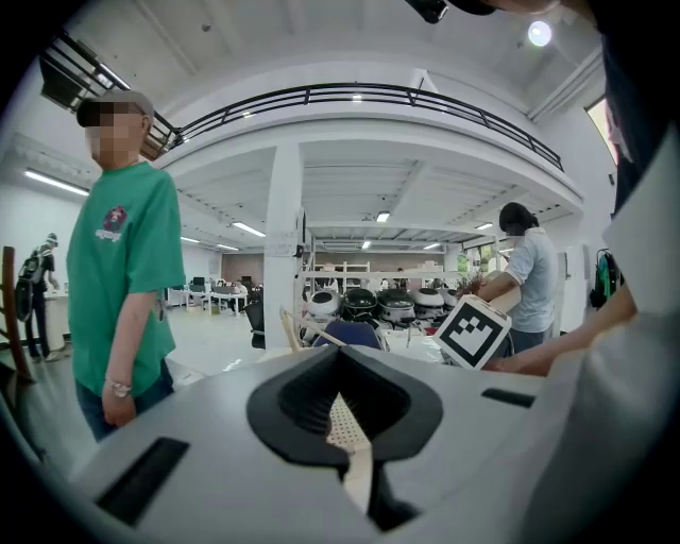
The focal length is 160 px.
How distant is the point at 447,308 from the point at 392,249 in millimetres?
3007

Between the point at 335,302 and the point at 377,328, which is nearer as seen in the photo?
the point at 377,328

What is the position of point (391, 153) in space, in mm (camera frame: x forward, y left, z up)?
(1392, -530, 1202)

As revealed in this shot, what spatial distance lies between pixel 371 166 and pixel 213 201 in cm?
300.9

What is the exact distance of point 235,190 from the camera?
2335 mm

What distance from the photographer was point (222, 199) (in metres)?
2.542

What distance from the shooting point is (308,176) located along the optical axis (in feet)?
7.120

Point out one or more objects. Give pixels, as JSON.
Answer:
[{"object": "basket", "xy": [341, 422]}]

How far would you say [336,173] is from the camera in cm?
211.4

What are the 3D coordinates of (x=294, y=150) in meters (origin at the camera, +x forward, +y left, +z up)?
(1.231, 0.408, 1.094)

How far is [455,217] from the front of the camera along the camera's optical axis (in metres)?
3.453

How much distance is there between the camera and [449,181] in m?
2.059

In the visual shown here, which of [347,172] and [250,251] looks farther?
[250,251]

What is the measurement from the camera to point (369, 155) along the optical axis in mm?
1445

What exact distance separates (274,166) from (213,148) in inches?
37.92

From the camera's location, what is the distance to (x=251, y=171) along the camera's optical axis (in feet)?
6.140

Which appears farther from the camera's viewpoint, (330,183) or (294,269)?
(330,183)

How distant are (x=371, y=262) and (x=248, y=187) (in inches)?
133.55
